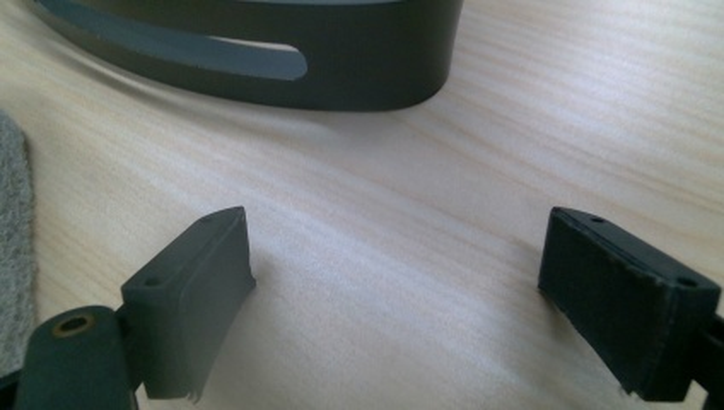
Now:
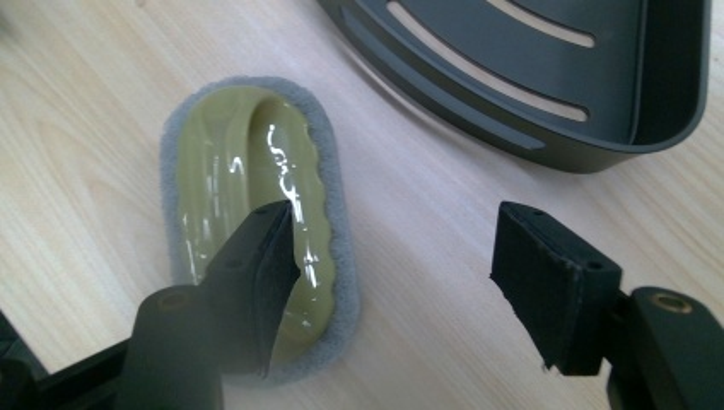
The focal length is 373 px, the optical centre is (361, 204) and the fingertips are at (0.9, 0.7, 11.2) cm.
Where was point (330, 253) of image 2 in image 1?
out of view
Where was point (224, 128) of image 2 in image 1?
out of view
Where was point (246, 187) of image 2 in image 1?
out of view
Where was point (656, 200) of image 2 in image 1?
[511, 117]
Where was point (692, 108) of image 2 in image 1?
out of view
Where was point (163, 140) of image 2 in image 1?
out of view
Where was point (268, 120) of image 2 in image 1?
out of view
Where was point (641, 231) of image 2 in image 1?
[507, 158]
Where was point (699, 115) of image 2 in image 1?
out of view
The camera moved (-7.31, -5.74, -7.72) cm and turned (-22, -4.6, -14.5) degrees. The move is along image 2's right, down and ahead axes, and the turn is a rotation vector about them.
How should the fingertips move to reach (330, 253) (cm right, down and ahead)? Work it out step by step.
Same point in image 1: out of view, so can't triangulate
Depth ≈ 15.1 cm
Right of the camera = (x - centre x) × depth / focal length = (330 - 361) × 15.1 / 373 = -1.3 cm
Down from the camera = (y - centre y) × depth / focal length = (253 - 204) × 15.1 / 373 = 2.0 cm
From the fingertips = (right, down, depth) - fingertips = (-1.3, 2.0, 15.1) - (0.9, 0.7, 11.2) = (-2.2, 1.3, 3.9) cm
Between the fingers? no
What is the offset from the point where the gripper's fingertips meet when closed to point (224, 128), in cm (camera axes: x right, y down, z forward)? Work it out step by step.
Same point in image 1: out of view, so can't triangulate
Depth ≈ 14.3 cm
Right of the camera = (x - centre x) × depth / focal length = (224 - 361) × 14.3 / 373 = -5.3 cm
Down from the camera = (y - centre y) × depth / focal length = (128 - 204) × 14.3 / 373 = -2.9 cm
From the fingertips = (right, down, depth) - fingertips = (-5.3, -2.9, 14.3) - (0.9, 0.7, 11.2) = (-6.2, -3.6, 3.1) cm
Between the fingers? no
